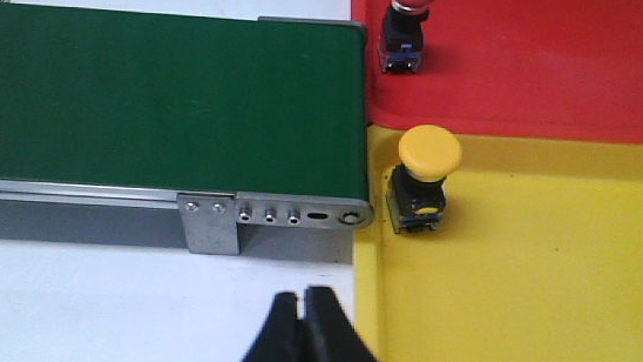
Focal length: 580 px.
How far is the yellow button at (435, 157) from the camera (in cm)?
36.0
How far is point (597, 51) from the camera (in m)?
0.508
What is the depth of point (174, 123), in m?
0.357
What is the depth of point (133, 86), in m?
0.373
